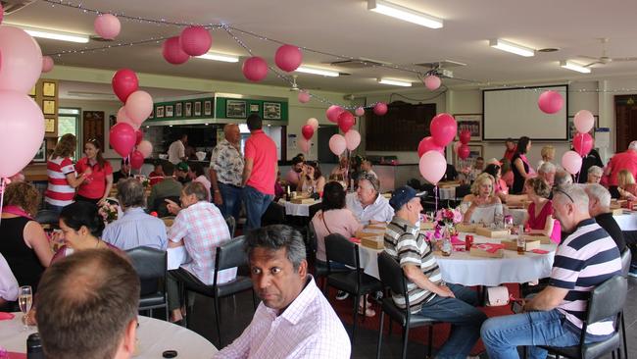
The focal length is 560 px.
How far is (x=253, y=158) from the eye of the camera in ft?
21.5

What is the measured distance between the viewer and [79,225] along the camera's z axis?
11.3ft

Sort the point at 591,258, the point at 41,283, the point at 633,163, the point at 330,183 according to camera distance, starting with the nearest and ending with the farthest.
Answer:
the point at 41,283 → the point at 591,258 → the point at 330,183 → the point at 633,163

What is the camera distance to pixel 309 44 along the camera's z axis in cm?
870

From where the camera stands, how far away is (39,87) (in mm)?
10086

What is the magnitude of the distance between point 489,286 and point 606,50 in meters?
7.18

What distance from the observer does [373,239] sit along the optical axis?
4562mm

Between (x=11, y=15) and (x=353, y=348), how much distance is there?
5670 mm

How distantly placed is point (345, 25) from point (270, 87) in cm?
771

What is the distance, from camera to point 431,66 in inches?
435

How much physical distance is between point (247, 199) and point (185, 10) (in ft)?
7.61

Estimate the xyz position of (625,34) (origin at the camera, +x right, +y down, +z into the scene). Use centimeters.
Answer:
(446, -210, 809)

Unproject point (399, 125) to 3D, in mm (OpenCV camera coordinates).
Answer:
(2416, -1625, 16672)

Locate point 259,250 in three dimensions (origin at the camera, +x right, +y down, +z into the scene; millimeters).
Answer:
(-233, 280, 2195)

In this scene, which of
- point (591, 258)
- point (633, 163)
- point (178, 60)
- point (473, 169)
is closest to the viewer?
point (591, 258)

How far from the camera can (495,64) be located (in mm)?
11016

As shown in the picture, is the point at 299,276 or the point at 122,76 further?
the point at 122,76

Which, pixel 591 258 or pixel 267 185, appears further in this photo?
pixel 267 185

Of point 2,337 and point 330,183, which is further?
point 330,183

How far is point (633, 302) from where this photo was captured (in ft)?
18.5

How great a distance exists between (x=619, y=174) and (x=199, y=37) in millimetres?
5725

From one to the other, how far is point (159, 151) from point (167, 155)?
0.86 meters

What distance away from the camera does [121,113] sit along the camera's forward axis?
710 cm
